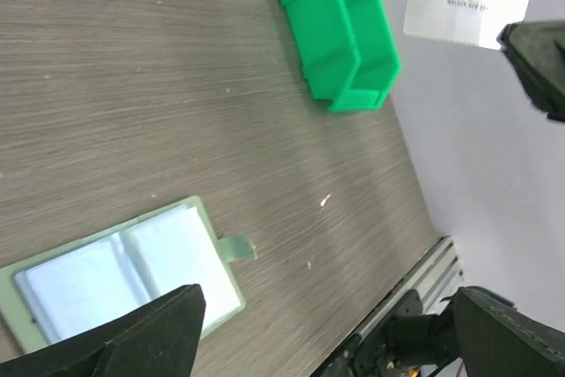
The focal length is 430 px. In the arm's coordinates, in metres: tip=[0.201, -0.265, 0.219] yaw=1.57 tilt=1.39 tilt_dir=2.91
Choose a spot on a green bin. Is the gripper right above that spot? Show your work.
Green bin: pixel (340, 27)
Going straight down, the gripper lands at: (65, 350)
Offset right in the picture ~ 0.169 m
Offset up in the picture ~ 0.369 m
Picture right, in the arm's axes = (cos(yaw), sin(yaw)) = (cos(1.57), sin(1.57)) = (0.001, 1.000)
Picture up, in the arm's axes = (-sin(yaw), cos(yaw)) = (-1.000, 0.001)
Move = offset right * picture right + offset up * picture up = 0.169 * (0.001, 1.000) + 0.369 * (-1.000, 0.001) = (-0.369, 0.169) m
Goal = tip + move = (0.201, -0.265) + (-0.369, 0.169) = (-0.168, -0.096) m
Distance to move = sqrt((-0.369)**2 + 0.169**2) = 0.406 m
Lined up (within 0.02 m)? 0.406 >= 0.02, so no
